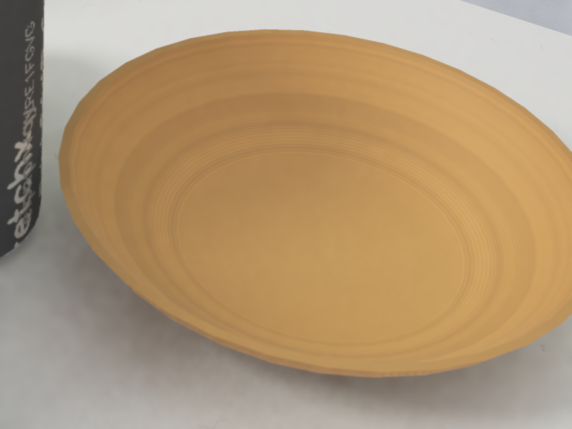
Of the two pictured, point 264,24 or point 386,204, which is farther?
point 264,24

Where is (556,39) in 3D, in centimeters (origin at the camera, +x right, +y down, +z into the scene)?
(11.8, -7.6, 50.9)

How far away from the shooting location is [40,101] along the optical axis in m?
0.33

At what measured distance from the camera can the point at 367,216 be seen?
38.5cm

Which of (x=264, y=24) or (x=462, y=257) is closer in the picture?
(x=462, y=257)

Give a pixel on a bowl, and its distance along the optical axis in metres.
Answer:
(324,201), 0.388 metres

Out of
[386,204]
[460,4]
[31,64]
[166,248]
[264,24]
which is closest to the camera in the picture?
[31,64]

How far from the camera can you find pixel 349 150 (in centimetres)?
41.0

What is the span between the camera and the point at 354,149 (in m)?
0.41

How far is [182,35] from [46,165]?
103 millimetres

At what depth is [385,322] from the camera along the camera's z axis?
34.7 centimetres

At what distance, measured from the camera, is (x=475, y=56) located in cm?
48.7

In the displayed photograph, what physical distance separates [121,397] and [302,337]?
0.182 feet

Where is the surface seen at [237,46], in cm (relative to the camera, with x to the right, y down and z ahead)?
(-1.7, -5.9, 41.0)

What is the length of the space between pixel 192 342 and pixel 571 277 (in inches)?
4.41

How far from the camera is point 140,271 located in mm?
331

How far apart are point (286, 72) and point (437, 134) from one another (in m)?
0.06

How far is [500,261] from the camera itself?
36.9 centimetres
